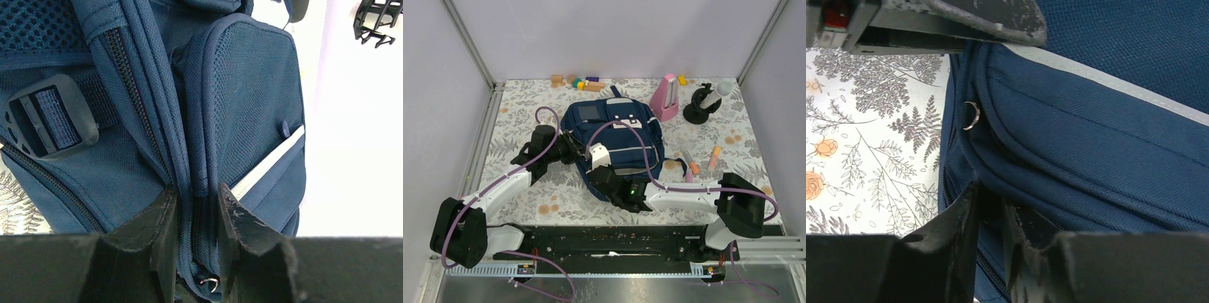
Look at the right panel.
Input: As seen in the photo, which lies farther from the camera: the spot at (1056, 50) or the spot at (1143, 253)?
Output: The spot at (1056, 50).
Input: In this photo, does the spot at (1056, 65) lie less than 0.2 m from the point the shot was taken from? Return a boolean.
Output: True
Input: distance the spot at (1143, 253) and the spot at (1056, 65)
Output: 0.114 m.
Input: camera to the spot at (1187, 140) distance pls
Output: 0.142 m.
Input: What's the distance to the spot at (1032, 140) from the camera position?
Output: 0.128 m.
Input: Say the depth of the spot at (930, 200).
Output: 0.255 m.
